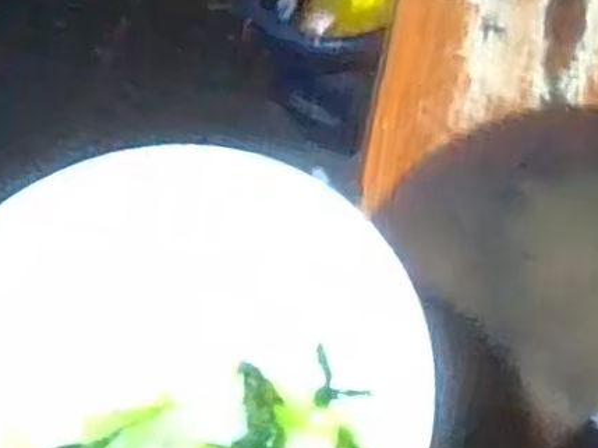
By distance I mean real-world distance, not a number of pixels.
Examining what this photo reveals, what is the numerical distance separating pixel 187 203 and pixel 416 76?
1.102 ft

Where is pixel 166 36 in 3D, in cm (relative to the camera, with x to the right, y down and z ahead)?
(-26.9, -38.6, 188.0)

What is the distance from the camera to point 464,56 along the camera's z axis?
2.485ft

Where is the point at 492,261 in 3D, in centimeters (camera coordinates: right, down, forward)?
(14.3, 2.8, 65.2)

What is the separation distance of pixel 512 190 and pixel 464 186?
0.117ft

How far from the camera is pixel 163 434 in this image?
1.253 ft

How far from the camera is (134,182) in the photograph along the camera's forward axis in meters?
0.47

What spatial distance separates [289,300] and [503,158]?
0.892 feet

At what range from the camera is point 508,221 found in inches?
25.73

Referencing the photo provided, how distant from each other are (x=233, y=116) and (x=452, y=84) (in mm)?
1009

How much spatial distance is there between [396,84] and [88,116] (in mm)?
1323

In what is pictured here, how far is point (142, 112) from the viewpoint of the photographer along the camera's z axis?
193.9cm

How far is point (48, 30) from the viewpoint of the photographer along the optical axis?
6.355 ft

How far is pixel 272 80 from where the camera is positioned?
63.76 inches

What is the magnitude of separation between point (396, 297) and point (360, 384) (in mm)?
45

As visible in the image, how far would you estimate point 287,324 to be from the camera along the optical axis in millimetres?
459

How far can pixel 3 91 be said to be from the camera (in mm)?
1981

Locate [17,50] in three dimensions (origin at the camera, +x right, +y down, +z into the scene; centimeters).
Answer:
(-58.7, -36.6, 196.0)
